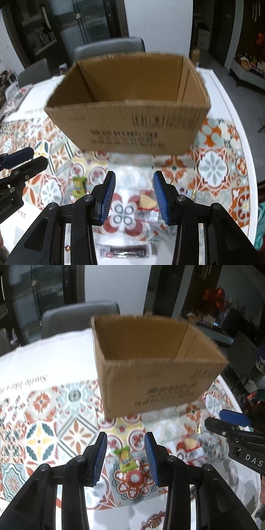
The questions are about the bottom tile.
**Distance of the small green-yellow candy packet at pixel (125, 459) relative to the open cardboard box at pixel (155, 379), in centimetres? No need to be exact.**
approximately 14 centimetres

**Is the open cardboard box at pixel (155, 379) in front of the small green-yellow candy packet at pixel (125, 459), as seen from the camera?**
yes

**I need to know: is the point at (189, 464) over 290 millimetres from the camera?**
no

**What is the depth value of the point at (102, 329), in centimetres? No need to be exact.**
approximately 22 centimetres

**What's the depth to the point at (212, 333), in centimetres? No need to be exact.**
approximately 195 centimetres

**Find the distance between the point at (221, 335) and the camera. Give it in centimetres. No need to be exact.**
approximately 202 centimetres

